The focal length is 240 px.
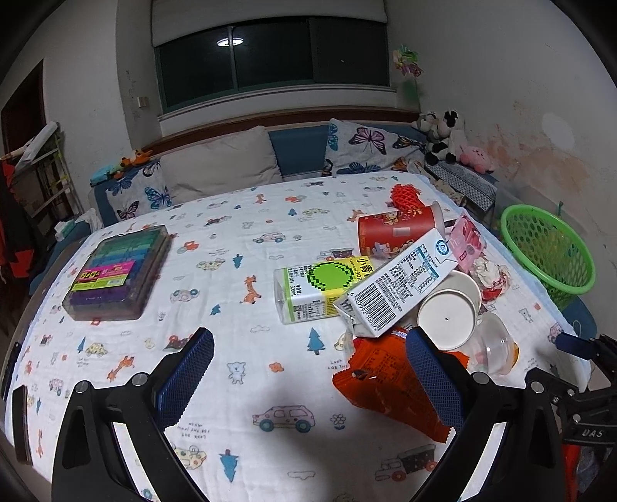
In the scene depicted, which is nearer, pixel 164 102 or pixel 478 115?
pixel 478 115

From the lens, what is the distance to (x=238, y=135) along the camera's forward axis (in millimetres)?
1055

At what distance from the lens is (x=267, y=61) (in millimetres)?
1444

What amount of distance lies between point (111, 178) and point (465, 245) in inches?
68.01

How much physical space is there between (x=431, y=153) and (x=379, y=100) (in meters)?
0.933

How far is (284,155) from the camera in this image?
120.5 centimetres

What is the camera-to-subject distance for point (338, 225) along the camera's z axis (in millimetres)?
412

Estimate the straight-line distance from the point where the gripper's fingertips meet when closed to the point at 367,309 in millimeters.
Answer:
58

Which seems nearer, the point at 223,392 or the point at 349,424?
the point at 349,424

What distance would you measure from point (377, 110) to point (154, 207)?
61.71 inches

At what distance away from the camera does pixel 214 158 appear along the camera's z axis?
3.337ft

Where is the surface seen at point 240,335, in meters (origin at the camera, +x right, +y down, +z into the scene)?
(-0.076, 0.082, 0.254)

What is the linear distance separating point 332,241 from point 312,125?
4.022 feet

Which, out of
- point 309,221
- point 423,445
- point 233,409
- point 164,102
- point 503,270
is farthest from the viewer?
point 164,102

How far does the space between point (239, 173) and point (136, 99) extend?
113.4 centimetres

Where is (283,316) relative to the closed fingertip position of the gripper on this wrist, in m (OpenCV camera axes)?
(-0.026, 0.023, 0.120)

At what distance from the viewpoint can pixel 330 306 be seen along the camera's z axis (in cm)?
24.8

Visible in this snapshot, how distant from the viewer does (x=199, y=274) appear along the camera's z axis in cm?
34.4

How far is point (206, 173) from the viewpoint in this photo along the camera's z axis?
102.7 cm

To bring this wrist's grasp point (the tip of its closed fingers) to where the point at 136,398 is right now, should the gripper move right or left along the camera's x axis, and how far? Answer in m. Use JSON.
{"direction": "left", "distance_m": 0.055}

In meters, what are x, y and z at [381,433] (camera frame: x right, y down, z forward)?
(0.064, 0.148, 0.159)

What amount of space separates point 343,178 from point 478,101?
116.0cm

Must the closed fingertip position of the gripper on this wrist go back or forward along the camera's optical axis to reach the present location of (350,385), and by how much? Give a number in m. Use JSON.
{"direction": "forward", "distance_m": 0.031}

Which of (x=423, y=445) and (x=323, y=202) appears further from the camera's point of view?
(x=323, y=202)

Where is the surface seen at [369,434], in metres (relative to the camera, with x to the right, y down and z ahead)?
(0.053, 0.148, 0.160)

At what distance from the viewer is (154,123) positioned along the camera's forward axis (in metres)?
1.375

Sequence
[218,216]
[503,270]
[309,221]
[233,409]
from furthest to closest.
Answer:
[218,216] → [309,221] → [503,270] → [233,409]
